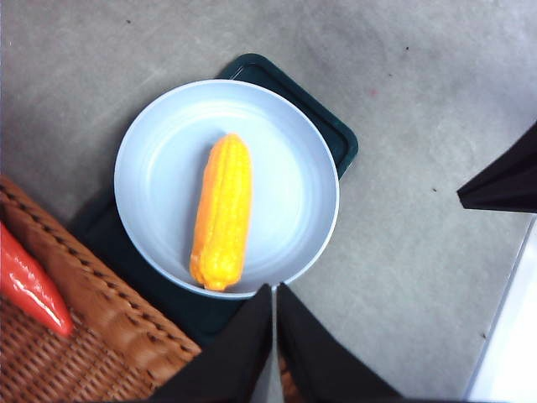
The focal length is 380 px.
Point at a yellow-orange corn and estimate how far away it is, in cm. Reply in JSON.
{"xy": [222, 220], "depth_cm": 31.1}
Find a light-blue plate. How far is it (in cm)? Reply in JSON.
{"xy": [166, 144], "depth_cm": 36.3}
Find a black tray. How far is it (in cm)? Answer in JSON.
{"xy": [200, 315], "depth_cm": 33.6}
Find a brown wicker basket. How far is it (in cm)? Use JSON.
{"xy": [123, 350], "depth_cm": 29.9}
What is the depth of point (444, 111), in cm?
48.1
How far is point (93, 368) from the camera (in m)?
0.296
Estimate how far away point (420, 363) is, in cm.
38.3
